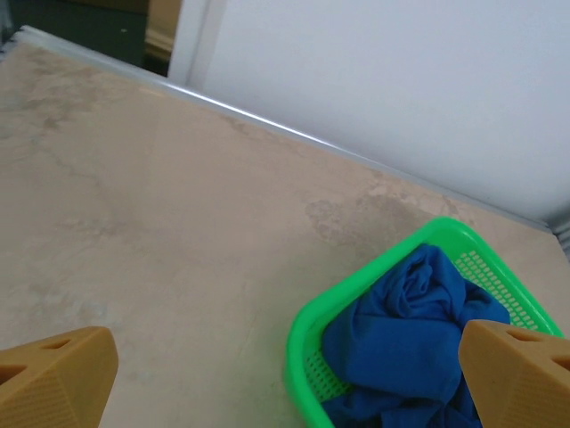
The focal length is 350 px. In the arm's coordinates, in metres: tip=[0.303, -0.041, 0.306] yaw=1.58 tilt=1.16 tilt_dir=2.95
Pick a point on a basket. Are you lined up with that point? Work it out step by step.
Basket: at (299, 344)
Where the gripper would land if it went straight down: below the image
Gap right in the image ≈ 0.104 m
Gap up in the image ≈ 0.065 m
Image right, in the arm's axes = (cos(yaw), sin(yaw)) = (cos(1.58), sin(1.58)) = (-0.009, 1.000)
Image up, in the arm's axes = (-sin(yaw), cos(yaw)) = (-1.000, -0.009)
Move = gap right × image right + gap up × image up = 0.104 × (-0.009, 1.000) + 0.065 × (-1.000, -0.009) = (-0.066, 0.103) m
New position = tip + move = (0.303, -0.041) + (-0.066, 0.103) = (0.237, 0.062) m
Distance to move = √((-0.066)² + 0.103²) = 0.122 m
Lined up (within 0.02 m)? 0.122 ≥ 0.02, so no
